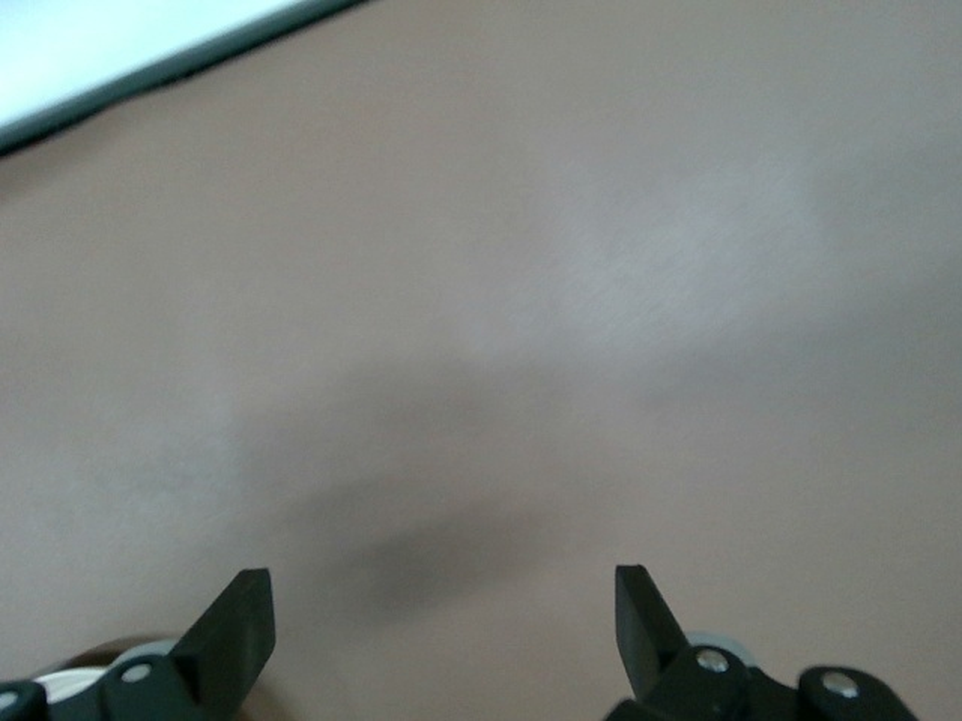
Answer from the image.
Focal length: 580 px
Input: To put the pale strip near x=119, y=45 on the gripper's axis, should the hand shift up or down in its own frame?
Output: up
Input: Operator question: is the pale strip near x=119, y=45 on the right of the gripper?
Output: no
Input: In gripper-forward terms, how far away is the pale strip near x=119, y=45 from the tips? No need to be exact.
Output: approximately 0.20 meters
